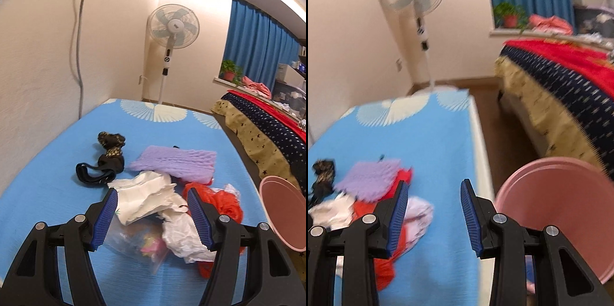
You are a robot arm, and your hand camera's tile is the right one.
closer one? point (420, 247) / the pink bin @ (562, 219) point (420, 247)
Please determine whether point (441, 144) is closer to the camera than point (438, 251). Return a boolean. false
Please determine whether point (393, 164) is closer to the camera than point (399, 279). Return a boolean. false
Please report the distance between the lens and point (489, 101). 130.5 centimetres
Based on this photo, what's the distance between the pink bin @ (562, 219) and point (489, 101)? 108.8 centimetres
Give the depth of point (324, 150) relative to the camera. 37.8 centimetres
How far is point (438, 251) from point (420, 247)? 2.4 centimetres
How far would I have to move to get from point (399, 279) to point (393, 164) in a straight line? 16.5 centimetres
